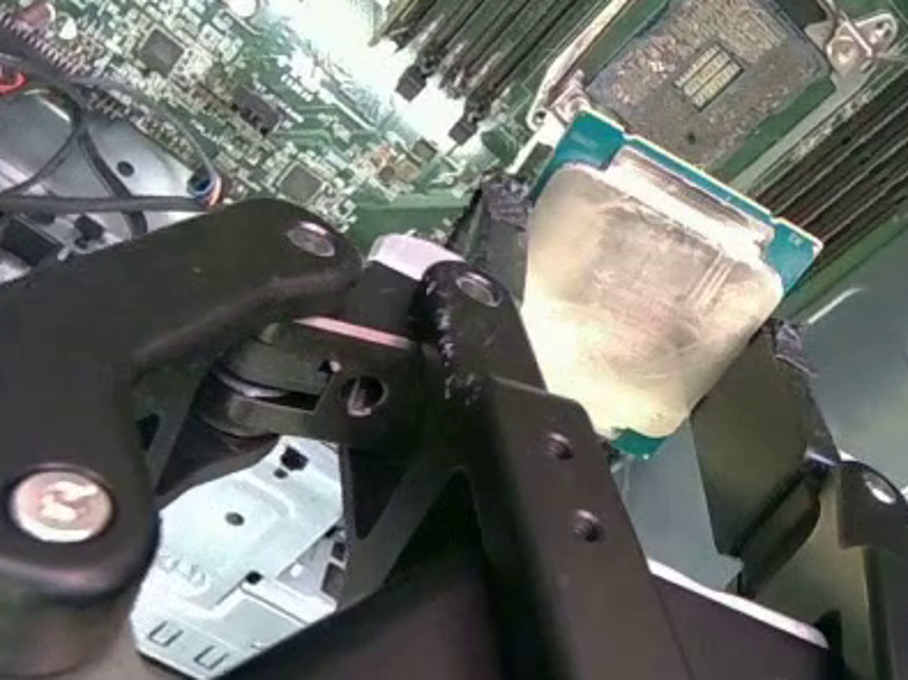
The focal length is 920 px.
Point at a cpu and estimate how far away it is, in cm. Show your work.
Location: (655, 305)
Opposite edges: (526, 226), (736, 355)
Size in the image = √((736 − 526)² + (355 − 226)²) = 246 px
Real size ≈ 4.1 cm
Distance from the camera = focal length × real size ÷ size in the image = 920 × 4.1 ÷ 246 = 15.3 cm
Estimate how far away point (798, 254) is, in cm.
15.1
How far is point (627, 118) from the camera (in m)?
0.29
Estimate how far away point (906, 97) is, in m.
0.29
